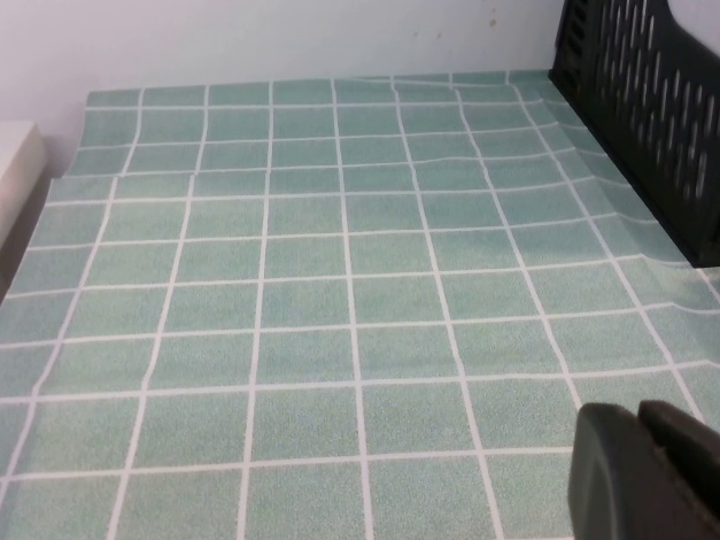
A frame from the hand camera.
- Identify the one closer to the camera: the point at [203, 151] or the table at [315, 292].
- the table at [315, 292]
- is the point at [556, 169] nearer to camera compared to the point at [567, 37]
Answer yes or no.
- yes
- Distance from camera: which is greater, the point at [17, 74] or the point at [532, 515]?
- the point at [17, 74]
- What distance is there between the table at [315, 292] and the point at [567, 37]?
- 330 millimetres
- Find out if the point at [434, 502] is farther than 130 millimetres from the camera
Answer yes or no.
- yes
